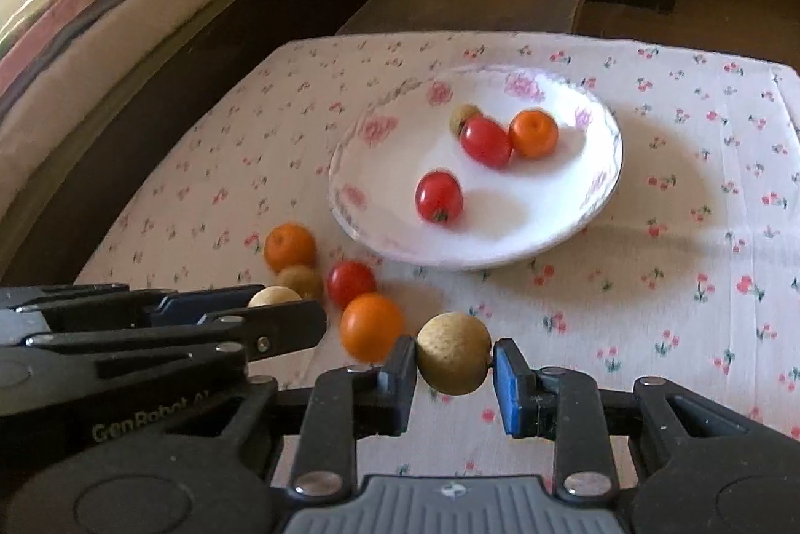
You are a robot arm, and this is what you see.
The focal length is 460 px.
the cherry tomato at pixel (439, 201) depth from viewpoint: 26.2 cm
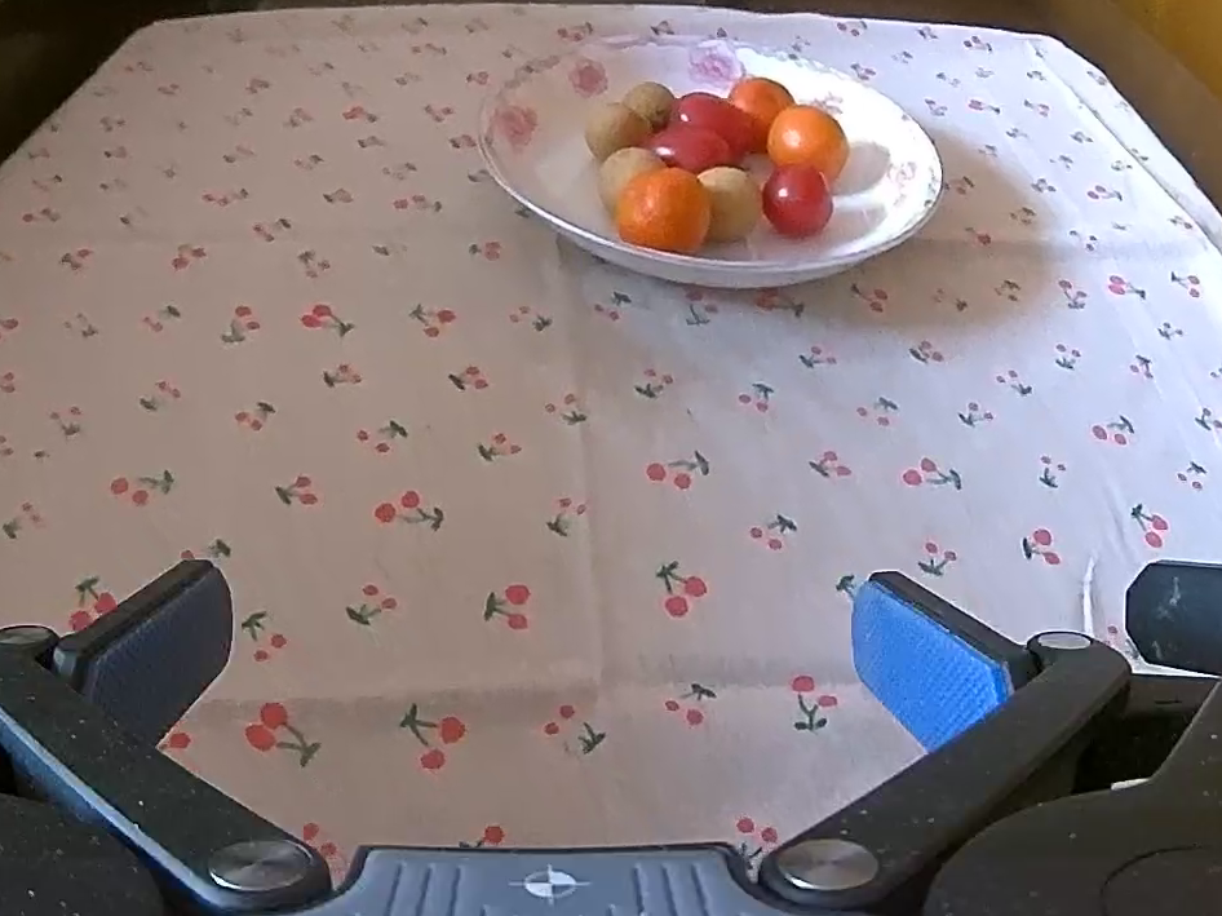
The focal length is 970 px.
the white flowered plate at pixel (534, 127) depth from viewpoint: 39.6 cm
